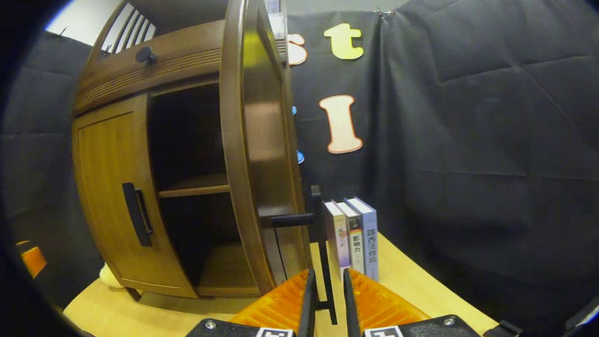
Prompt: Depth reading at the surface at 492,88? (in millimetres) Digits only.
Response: 423

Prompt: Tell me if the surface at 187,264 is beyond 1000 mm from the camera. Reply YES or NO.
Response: NO

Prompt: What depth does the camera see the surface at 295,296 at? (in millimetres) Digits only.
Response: 99

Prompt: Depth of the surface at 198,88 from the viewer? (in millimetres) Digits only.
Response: 370

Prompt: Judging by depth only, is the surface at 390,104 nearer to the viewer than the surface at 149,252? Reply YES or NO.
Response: NO

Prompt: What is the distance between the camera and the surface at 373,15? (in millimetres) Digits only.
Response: 981

